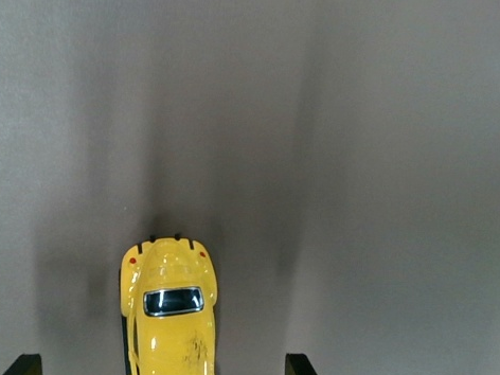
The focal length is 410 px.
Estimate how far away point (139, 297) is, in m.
0.18
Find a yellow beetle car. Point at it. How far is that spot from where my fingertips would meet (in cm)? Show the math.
Where the fingertips would meet: pixel (165, 362), depth ≈ 16.4 cm
Yellow beetle car: pixel (167, 277), depth ≈ 18.4 cm
Ahead = object depth - fingertip depth = 18.4 - 16.4 = 2.0 cm
Right of the fingertips ≈ 0.0 cm
Down from the fingertips ≈ -3.1 cm
Straight-line distance = √(ahead² + right² + down²) = √(2.0² + 0.0² + (-3.1)²) = 3.7 cm
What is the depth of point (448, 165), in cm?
22.1
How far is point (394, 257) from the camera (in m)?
0.23
